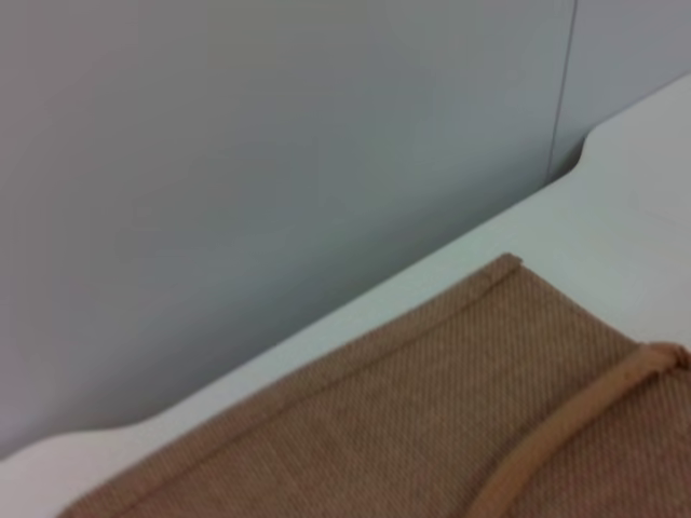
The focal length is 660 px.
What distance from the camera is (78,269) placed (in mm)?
284

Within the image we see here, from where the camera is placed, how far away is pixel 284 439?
272 millimetres

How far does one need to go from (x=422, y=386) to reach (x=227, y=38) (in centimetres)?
16.7

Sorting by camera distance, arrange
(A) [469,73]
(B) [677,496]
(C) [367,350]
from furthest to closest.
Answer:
(A) [469,73] → (C) [367,350] → (B) [677,496]

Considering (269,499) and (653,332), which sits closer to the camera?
(269,499)

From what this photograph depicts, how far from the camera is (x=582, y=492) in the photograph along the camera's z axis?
0.816 ft

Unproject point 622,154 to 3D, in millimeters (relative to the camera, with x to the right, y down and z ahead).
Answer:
(177, -67, 413)

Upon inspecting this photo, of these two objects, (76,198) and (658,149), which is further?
(658,149)

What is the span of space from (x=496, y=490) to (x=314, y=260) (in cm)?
16.3

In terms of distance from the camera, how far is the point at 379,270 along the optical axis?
40.6 centimetres

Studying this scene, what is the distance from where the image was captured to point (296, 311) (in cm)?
38.2

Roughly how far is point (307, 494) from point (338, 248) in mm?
154

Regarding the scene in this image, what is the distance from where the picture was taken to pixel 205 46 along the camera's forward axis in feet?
0.858

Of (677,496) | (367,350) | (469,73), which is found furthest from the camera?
(469,73)

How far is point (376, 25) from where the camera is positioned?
1.025 feet

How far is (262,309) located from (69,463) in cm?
12.2

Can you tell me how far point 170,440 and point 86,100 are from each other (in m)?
0.149

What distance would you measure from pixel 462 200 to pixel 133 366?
221mm

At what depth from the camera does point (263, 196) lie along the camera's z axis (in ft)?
1.050

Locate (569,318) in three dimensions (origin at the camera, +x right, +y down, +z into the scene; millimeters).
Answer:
(107, 26, 306)

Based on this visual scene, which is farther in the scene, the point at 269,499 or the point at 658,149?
the point at 658,149

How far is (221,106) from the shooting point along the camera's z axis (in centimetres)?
28.0

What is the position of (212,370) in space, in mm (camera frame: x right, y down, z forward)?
(-70, 61, 368)
